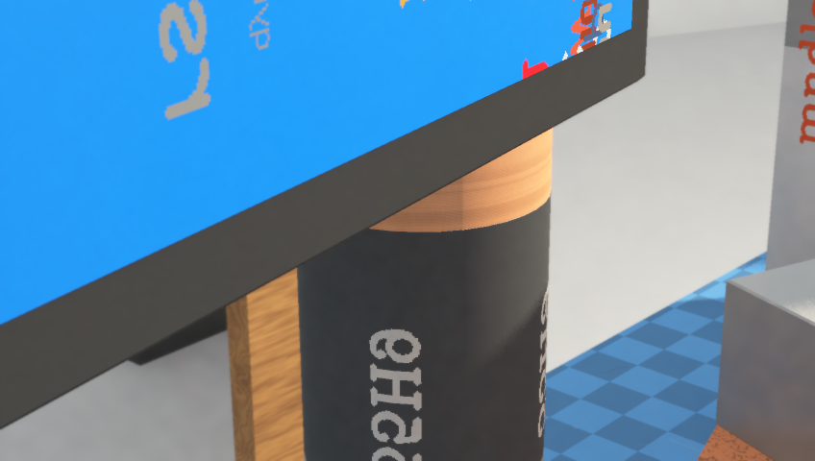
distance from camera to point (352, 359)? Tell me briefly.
I'd say 0.311 metres.

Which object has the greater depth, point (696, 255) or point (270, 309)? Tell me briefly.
The farther one is point (696, 255).

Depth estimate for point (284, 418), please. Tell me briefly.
Estimated at 1.605 metres.

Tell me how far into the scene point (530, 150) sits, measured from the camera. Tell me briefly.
Around 0.301 metres.

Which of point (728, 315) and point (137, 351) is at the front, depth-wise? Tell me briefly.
The closer one is point (137, 351).

